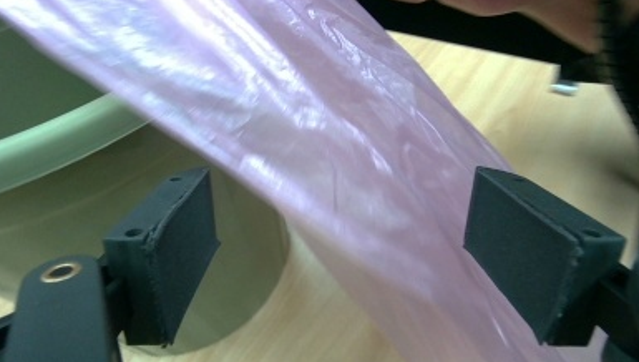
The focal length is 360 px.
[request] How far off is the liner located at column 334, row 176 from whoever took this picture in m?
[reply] 0.119
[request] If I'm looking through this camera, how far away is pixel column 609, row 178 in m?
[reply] 0.310
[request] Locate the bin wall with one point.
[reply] column 35, row 151
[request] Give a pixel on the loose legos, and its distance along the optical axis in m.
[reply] No loose legos in view
